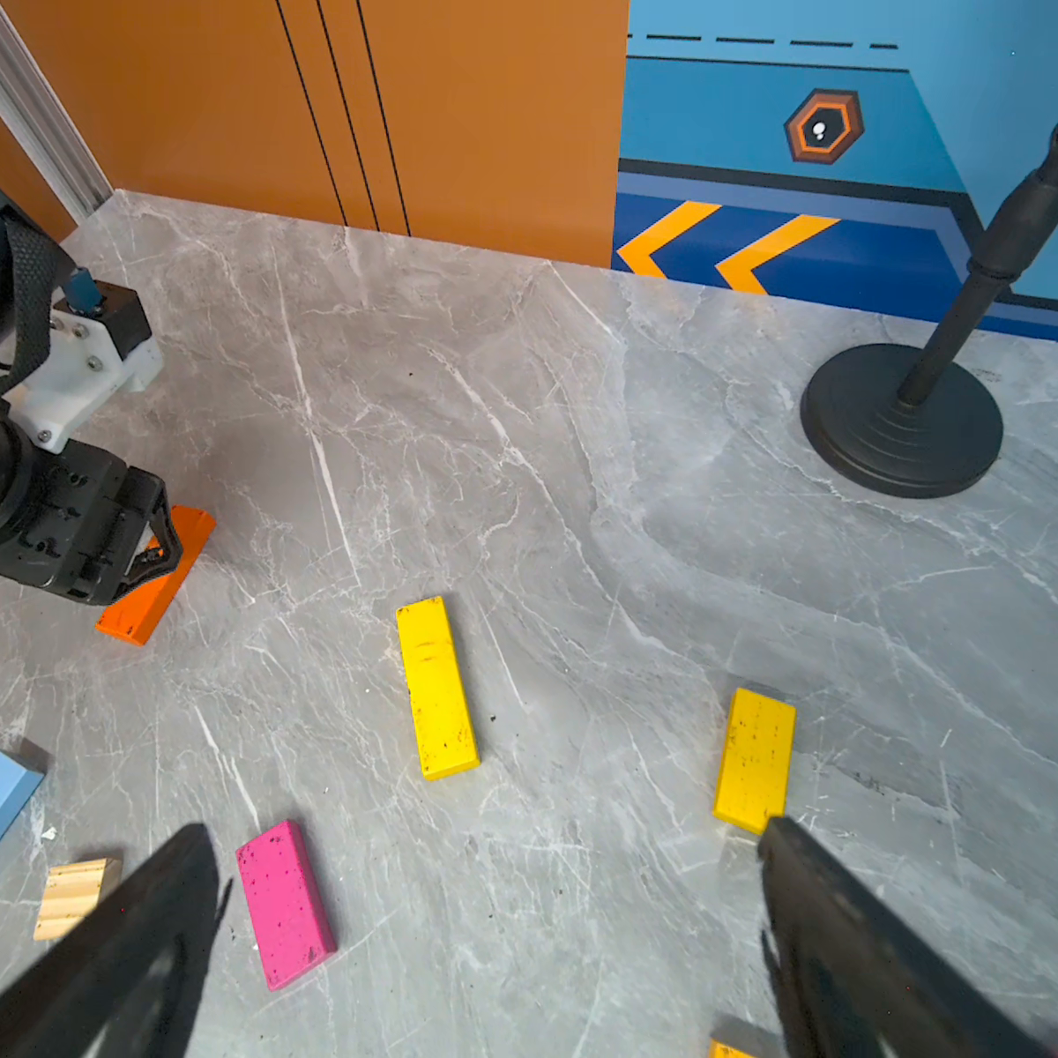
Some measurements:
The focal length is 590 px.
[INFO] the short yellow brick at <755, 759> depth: 29.1 cm
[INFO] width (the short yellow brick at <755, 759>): 3.2 cm
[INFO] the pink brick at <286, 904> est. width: 3.3 cm
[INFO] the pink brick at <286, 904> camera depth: 28.0 cm
